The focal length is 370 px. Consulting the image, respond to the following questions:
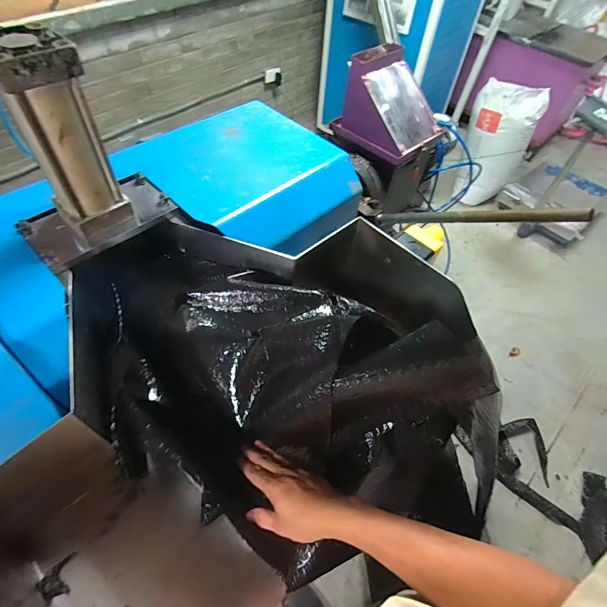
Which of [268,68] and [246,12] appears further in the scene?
[268,68]

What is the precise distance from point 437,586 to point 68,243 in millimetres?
710

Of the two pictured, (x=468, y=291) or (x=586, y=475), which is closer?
(x=586, y=475)

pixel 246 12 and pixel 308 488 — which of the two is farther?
pixel 246 12

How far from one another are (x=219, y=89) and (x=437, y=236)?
2077 millimetres

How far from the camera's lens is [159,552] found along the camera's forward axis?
1.985 feet

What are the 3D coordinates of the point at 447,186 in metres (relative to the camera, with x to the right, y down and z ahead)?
(0.958, -0.778, 2.446)

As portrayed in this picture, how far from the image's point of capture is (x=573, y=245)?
231.8cm

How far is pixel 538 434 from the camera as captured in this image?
5.321 feet

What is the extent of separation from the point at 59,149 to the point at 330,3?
234.3 centimetres

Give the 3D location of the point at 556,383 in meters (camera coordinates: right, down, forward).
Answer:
(1.228, 0.386, 1.785)

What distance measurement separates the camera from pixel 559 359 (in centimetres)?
186.5

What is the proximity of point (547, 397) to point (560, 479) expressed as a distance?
1.197ft

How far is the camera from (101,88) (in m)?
1.729

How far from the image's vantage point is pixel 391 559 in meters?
0.424

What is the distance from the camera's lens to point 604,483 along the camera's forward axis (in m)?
1.516

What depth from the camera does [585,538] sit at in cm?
140.1

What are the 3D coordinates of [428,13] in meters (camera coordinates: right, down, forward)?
(0.645, -1.497, 1.900)

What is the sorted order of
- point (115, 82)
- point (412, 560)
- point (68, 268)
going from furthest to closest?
1. point (115, 82)
2. point (68, 268)
3. point (412, 560)

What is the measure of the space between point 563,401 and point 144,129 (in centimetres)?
255.1

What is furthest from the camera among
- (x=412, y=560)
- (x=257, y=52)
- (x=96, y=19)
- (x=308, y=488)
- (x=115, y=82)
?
(x=257, y=52)

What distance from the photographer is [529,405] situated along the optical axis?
1689 millimetres

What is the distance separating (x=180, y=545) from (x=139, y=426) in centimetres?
24.0
